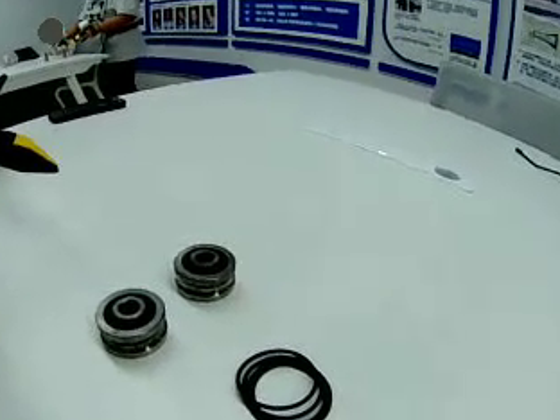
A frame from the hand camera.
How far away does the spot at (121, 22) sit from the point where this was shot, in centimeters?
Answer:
193.1 cm
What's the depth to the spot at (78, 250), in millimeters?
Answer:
269 mm
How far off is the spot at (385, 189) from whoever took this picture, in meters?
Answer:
0.430 m
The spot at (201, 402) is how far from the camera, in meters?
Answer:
0.169 m
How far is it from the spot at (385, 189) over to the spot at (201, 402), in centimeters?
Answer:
32.9 cm
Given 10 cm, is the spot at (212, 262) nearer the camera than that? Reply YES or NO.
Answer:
NO
